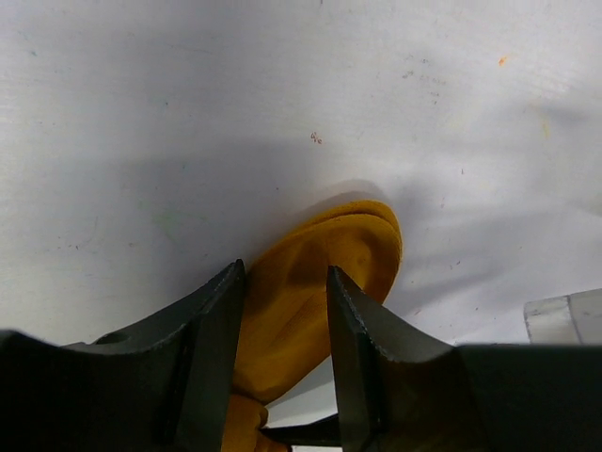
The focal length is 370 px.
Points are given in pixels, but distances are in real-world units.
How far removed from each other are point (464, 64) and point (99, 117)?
0.149 meters

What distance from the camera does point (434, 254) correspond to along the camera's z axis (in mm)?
218

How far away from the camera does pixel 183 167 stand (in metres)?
0.122

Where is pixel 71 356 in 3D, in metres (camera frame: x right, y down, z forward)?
(-0.026, 0.015, 0.041)

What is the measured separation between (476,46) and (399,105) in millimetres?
47

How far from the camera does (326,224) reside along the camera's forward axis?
0.508 ft

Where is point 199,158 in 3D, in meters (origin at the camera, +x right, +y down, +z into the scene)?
(-0.033, -0.023, 0.123)

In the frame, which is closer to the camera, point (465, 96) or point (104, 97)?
point (104, 97)

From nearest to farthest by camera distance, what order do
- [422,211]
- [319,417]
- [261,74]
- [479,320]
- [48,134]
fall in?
1. [48,134]
2. [261,74]
3. [422,211]
4. [319,417]
5. [479,320]

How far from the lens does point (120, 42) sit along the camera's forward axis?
0.098m

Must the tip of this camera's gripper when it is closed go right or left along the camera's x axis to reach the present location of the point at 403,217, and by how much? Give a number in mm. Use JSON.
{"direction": "right", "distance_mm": 59}

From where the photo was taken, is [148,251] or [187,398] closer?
[187,398]

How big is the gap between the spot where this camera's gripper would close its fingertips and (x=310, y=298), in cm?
3.0

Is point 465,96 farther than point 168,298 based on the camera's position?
Yes

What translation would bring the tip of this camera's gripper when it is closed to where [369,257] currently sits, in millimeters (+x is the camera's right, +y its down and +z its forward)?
(40, -4, 29)

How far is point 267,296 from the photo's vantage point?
157mm

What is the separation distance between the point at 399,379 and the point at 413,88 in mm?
139

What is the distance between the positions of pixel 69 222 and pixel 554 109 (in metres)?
0.252

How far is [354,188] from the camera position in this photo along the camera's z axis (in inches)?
6.43

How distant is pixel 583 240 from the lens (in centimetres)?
32.7

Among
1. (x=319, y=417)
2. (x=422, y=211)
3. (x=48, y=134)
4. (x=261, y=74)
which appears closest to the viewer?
(x=48, y=134)

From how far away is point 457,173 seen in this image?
195 mm

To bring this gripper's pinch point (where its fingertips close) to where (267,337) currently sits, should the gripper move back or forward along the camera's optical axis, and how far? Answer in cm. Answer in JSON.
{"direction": "forward", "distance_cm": 1.9}

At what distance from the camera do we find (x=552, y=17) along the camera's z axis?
0.178 metres

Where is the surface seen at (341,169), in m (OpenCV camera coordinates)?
(0.018, -0.025, 0.155)

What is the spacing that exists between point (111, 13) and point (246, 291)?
10.5cm

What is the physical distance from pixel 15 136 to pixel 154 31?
0.152 ft
